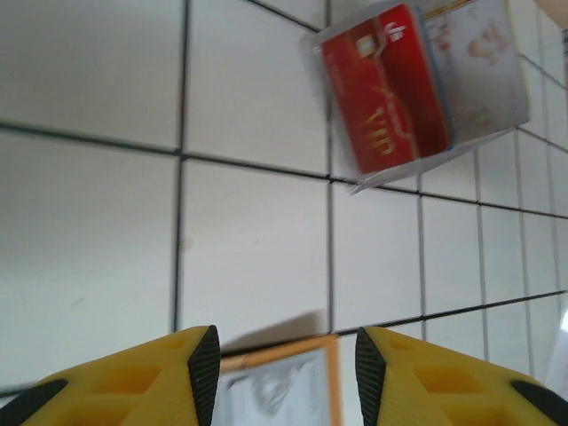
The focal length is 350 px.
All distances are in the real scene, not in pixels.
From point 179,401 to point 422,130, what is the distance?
7.92 inches

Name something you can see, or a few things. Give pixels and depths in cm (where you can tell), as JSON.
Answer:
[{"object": "clear box", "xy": [484, 80]}, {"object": "card holder", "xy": [390, 98], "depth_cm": 21.4}]

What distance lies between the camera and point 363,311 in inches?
9.43

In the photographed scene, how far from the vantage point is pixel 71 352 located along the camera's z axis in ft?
0.462

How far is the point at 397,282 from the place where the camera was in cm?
26.3

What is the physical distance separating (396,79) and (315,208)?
91 millimetres

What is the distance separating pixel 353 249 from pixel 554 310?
1.204ft

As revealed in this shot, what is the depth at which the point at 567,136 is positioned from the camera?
52.1cm

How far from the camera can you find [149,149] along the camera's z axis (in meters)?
0.165

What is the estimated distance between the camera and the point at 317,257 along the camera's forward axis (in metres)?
0.220

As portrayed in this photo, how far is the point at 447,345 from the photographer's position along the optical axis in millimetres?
295

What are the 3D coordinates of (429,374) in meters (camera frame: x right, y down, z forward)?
(0.029, 0.032, 0.069)

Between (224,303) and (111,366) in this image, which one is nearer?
(111,366)

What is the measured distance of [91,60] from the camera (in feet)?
0.505

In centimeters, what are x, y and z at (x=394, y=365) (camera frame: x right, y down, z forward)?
(2.2, 3.0, 6.9)

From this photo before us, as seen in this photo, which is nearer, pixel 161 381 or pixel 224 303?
pixel 161 381

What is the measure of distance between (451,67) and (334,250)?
15.0 centimetres

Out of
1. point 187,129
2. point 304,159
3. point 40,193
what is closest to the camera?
point 40,193
